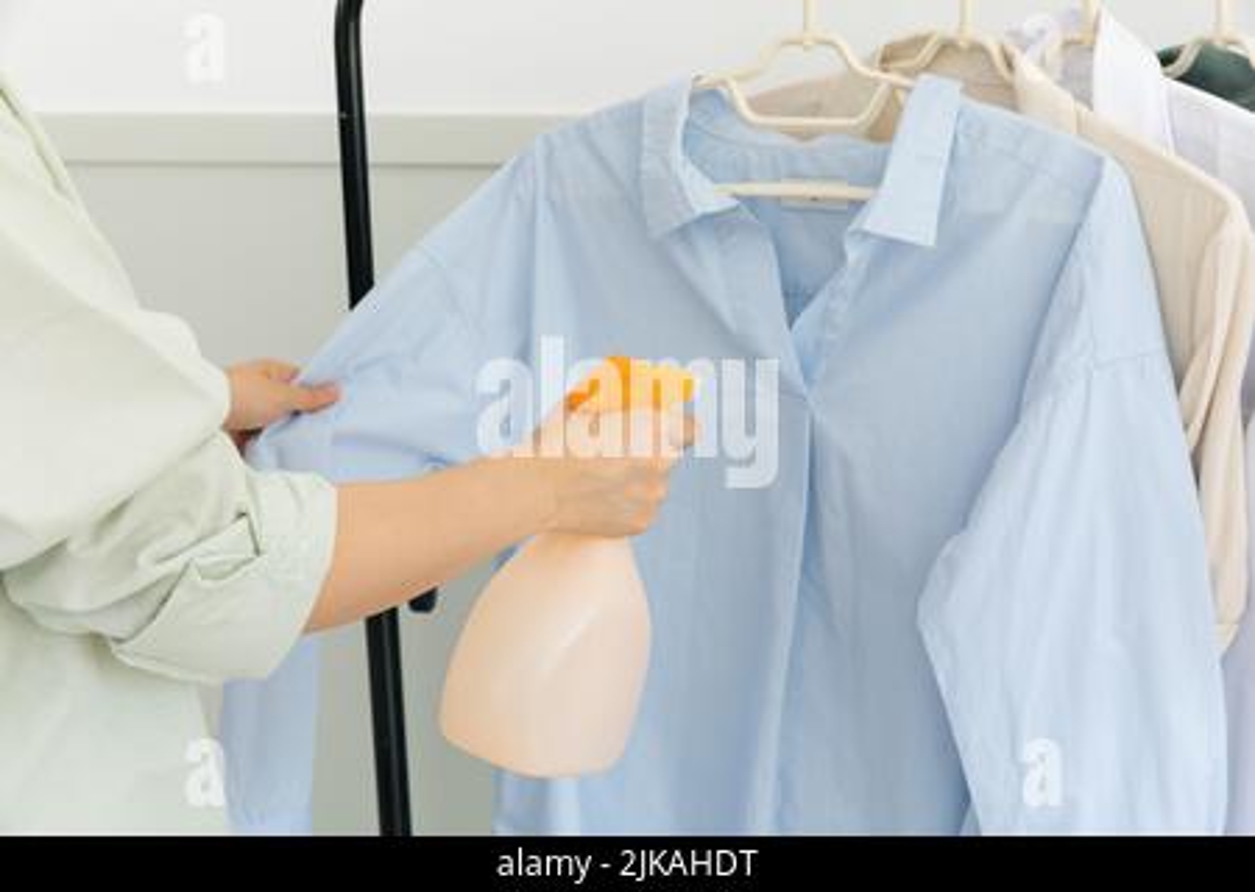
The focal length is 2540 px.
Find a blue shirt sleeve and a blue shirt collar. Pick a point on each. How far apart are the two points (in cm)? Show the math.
Blue shirt sleeve: pixel (1089, 578), depth ≈ 171.5 cm
Blue shirt collar: pixel (882, 213), depth ≈ 178.8 cm
Gap in the image plane ≈ 28.6 cm
Depth gap = 178.8 - 171.5 = 7.3 cm
Distance = sqrt(gap in the image plane^2 + depth gap^2) = sqrt(28.6^2 + 7.3^2) = 29.5 cm
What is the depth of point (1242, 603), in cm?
172.9
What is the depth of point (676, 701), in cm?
198.5
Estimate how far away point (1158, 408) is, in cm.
169.6
